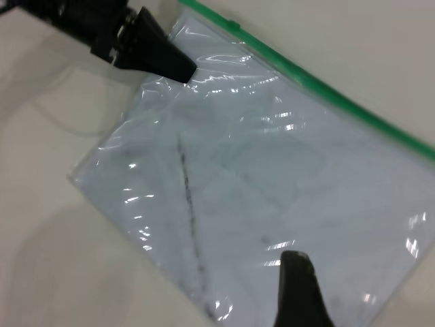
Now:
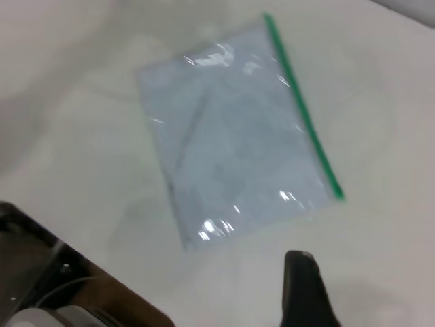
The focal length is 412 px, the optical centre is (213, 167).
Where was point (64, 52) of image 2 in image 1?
[10, 79]
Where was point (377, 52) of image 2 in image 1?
out of view
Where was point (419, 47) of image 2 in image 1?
out of view
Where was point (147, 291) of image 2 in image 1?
out of view
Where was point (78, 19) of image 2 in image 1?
[33, 34]
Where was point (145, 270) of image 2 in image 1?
out of view
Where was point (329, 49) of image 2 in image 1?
[407, 62]
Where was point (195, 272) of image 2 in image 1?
out of view
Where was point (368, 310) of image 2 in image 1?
out of view
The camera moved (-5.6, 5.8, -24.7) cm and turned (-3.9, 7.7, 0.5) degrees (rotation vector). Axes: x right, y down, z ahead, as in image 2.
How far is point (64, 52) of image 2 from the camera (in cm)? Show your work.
In image 1: (10, 79)
Lens distortion: small
Corrected for the turn = (10, 79) rotated by (3.9, -7.7, -0.5) degrees = (-70, 43)
Parallax in x = -70 − 64 = -134 px
Pixels from centre = -70 − 213 = -283 px
Depth = (focal length × move right − pixels from centre × move ahead) ÷ parallax = (412 × (-5.6) − (-283) × (-24.7)) ÷ (-134) = (-2307.2 − 6990.1) ÷ (-134) = -9297.3 ÷ (-134) = 69.4 cm
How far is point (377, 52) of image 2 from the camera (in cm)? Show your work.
In image 1: out of view, so can't triangulate
Estimated depth ≈ 61.1 cm
